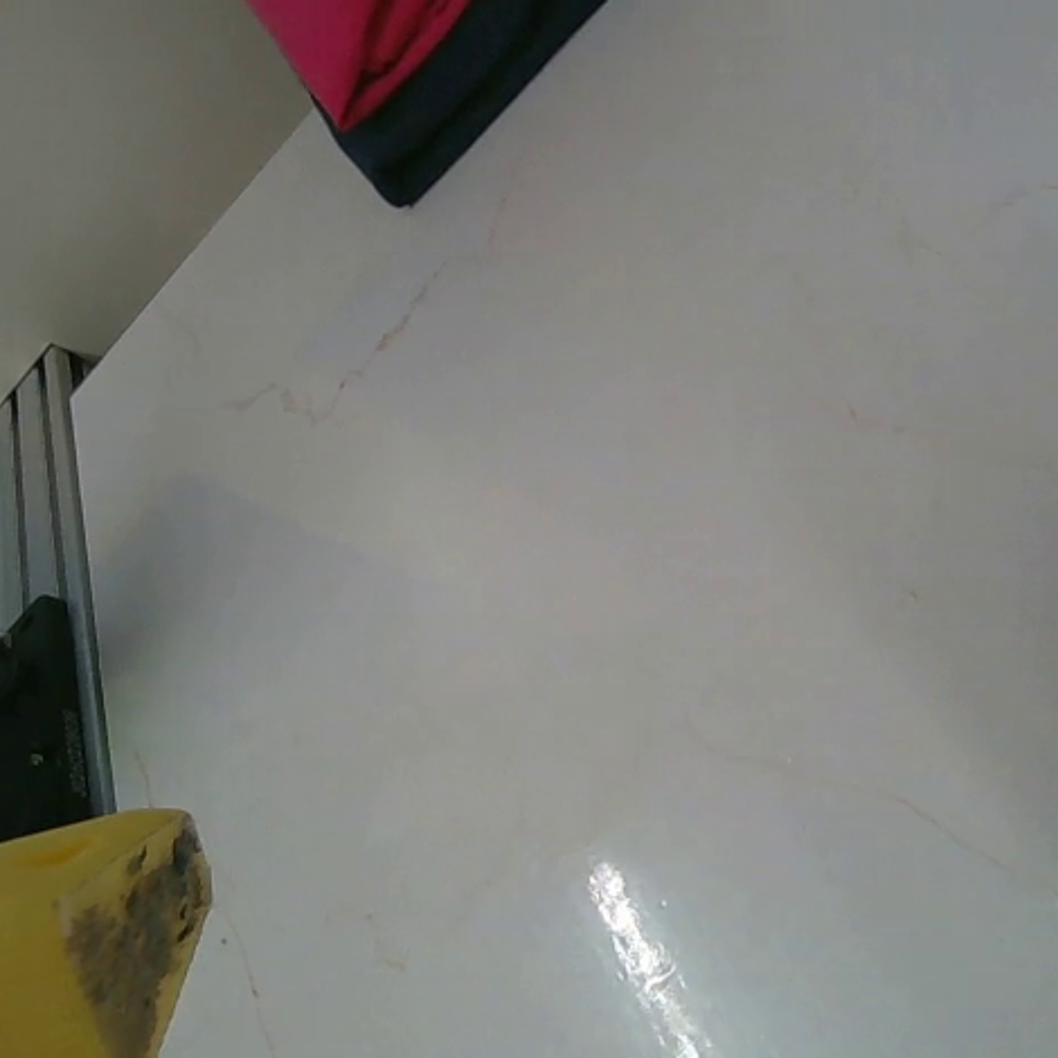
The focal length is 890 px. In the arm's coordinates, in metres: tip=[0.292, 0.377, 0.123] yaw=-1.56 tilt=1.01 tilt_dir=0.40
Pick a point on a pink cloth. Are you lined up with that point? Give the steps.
Pink cloth: pixel (352, 50)
Where the gripper would land, going straight down: (911, 901)
Error right in the image ≈ -0.157 m
Error up in the image ≈ 0.300 m
Image right, in the arm's axes = (cos(yaw), sin(yaw)) = (cos(-1.56), sin(-1.56)) = (0.011, -1.000)
Image up, in the arm's axes = (-sin(yaw), cos(yaw)) = (1.000, 0.011)
Move = error right × image right + error up × image up = -0.157 × (0.011, -1.000) + 0.300 × (1.000, 0.011) = (0.298, 0.160) m
New position = tip + move = (0.292, 0.377) + (0.298, 0.160) = (0.590, 0.537) m
Distance to move = √(0.298² + 0.160²) = 0.338 m
Lined up (within 0.02 m)? 0.338 ≥ 0.02, so no
